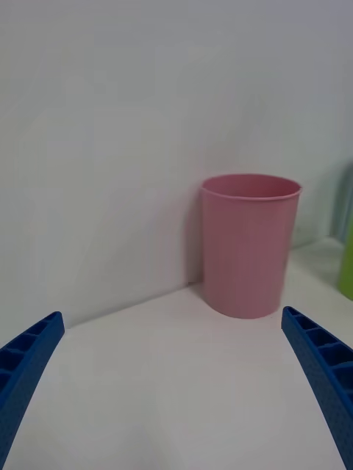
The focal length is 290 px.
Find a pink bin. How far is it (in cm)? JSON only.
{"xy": [248, 232], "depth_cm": 44.2}
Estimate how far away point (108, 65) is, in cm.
39.6
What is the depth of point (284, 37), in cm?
50.7
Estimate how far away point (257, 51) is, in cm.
49.3
